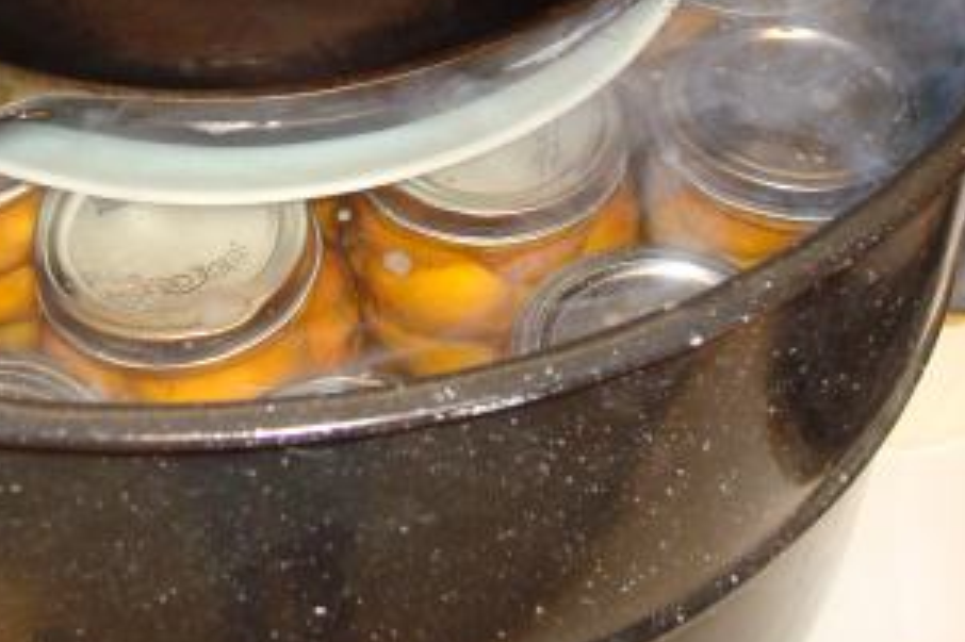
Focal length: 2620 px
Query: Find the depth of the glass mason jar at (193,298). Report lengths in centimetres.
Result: roughly 66.2 centimeters
